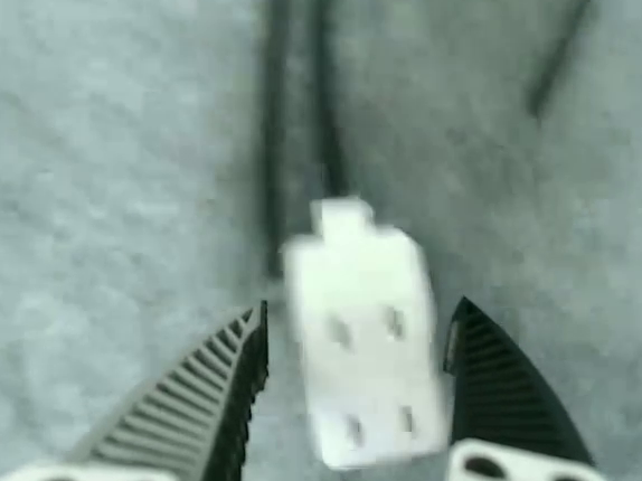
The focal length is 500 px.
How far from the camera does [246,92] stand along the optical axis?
0.11 m

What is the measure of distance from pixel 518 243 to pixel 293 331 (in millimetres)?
60

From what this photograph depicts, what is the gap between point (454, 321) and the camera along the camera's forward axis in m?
0.11

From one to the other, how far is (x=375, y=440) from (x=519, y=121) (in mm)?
79

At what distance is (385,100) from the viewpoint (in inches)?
4.52

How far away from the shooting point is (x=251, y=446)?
137 millimetres

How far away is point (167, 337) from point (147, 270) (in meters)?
0.02

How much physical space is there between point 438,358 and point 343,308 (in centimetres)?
4.0

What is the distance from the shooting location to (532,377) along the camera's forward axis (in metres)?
0.09

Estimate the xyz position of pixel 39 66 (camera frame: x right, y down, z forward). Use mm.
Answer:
(-61, -38, 109)

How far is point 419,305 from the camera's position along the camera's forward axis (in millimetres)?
107

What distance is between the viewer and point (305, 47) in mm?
111

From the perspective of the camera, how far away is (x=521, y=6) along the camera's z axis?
11.1 cm

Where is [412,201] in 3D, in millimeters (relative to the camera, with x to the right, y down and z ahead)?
(22, -9, 122)

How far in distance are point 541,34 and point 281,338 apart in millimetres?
94

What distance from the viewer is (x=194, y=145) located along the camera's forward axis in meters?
0.12

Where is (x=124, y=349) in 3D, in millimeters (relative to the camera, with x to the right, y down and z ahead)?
(-49, 27, 128)

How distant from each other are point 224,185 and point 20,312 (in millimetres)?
59
